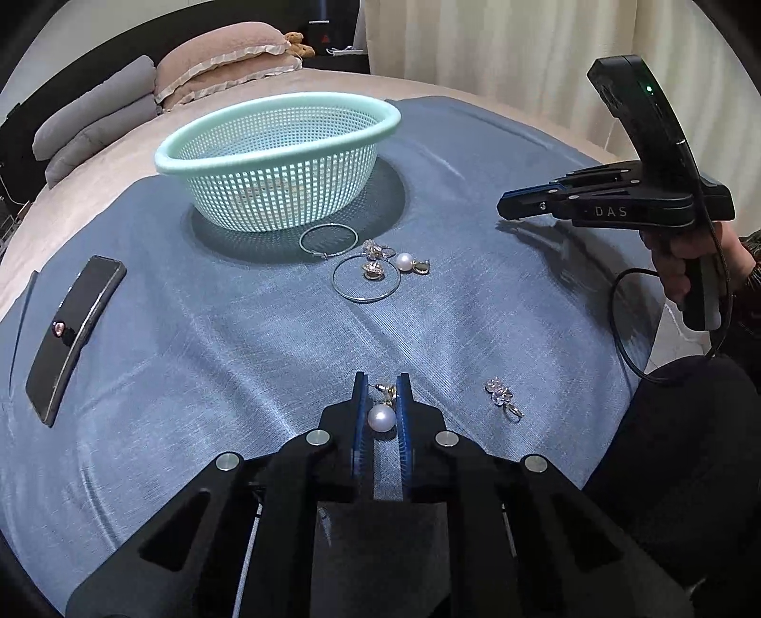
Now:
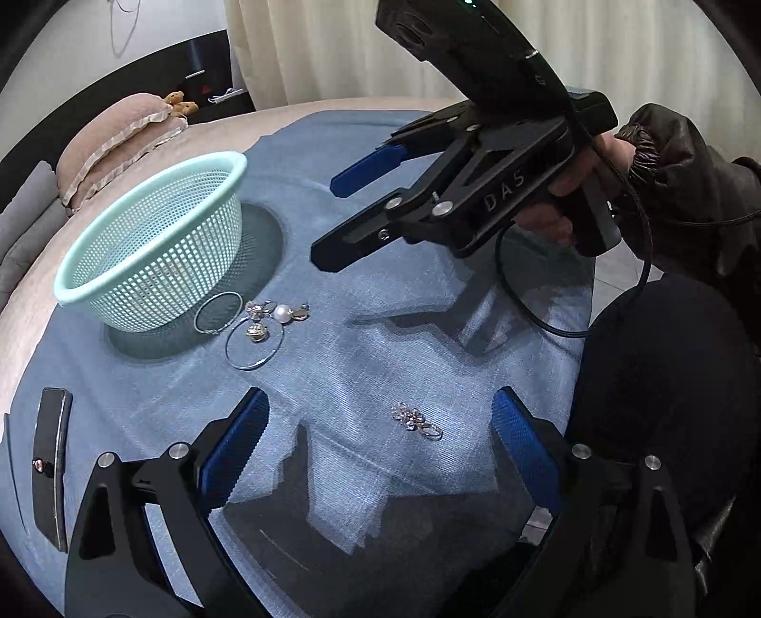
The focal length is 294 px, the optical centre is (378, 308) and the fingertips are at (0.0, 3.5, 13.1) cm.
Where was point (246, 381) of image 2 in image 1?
[352, 311]
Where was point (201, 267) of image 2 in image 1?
[320, 194]
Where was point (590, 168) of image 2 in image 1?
[710, 251]
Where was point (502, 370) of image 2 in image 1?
[579, 380]
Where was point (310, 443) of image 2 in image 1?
[407, 389]
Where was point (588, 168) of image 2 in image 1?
[708, 249]
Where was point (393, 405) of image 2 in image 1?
[489, 378]
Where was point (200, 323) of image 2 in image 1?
[306, 243]
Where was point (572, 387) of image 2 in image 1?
[620, 418]
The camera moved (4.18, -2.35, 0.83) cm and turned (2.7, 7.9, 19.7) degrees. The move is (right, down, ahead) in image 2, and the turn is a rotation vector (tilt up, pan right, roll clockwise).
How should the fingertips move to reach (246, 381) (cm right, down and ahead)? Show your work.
Match in image 1: (352, 311)
Lens distortion: too large to triangulate
Estimated depth ≈ 15.4 cm
Right of the camera ≈ -7.7 cm
Down from the camera ≈ 4.2 cm
Offset = (right, down, depth) - fingertips = (-7.7, 4.2, 15.4) - (0.0, 3.5, 13.1) = (-7.7, 0.7, 2.3) cm
Between the fingers? no
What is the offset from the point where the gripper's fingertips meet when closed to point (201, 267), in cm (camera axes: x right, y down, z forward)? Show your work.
Match in image 1: (320, 194)
Lens distortion: too large to triangulate
Estimated depth ≈ 17.5 cm
Right of the camera ≈ -12.3 cm
Down from the camera ≈ -2.9 cm
Offset = (right, down, depth) - fingertips = (-12.3, -2.9, 17.5) - (0.0, 3.5, 13.1) = (-12.3, -6.4, 4.4) cm
Between the fingers? no
